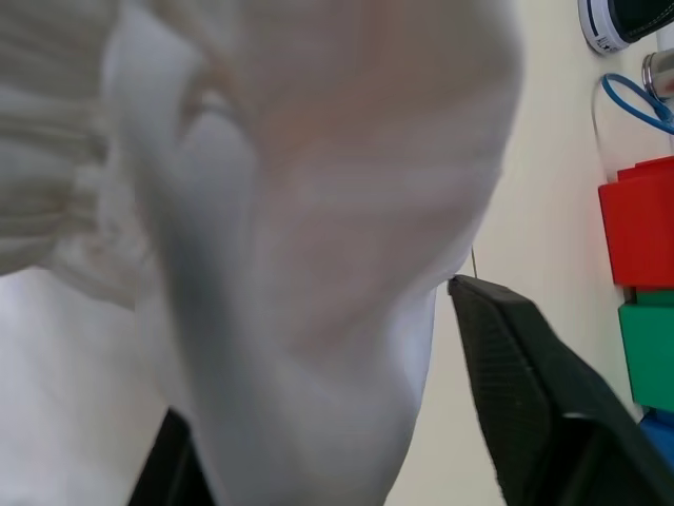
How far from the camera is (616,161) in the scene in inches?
18.42

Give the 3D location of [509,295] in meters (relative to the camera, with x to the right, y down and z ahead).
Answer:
(0.034, 0.008, 0.079)

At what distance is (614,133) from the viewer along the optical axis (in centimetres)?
46.9

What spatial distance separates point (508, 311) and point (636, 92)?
593mm

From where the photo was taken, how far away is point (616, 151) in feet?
1.538

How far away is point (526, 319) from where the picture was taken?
72 mm

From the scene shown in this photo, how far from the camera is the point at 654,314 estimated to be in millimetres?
425

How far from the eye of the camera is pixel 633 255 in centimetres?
42.5

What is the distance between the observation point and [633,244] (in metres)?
0.422

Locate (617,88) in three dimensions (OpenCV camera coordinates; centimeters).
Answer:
(33.2, -19.3, 47.9)

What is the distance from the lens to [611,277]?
1.484 ft

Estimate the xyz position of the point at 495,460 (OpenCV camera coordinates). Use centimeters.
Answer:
(3.0, 3.8, 7.6)

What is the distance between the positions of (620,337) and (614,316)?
0.030 metres

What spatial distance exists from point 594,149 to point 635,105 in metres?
0.132

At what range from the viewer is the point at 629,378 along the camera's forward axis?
0.467 meters
